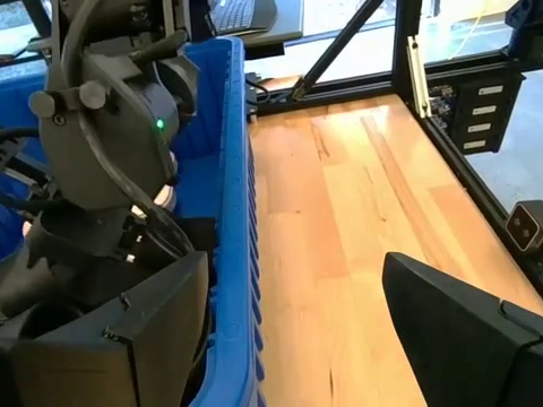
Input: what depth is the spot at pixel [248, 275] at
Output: Its depth is about 22.5 cm.
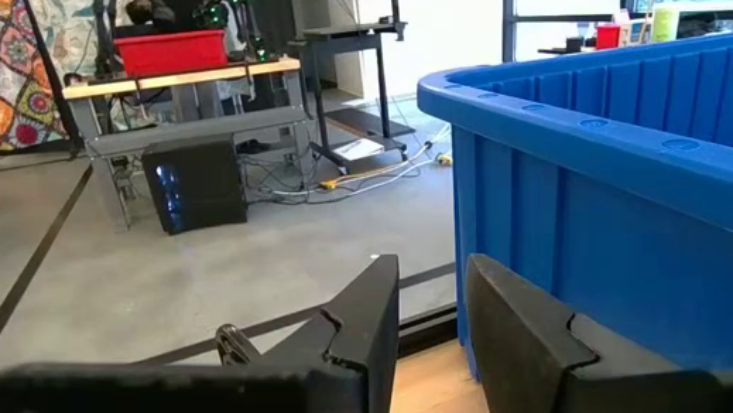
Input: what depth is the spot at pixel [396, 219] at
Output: Its depth is about 259.5 cm.
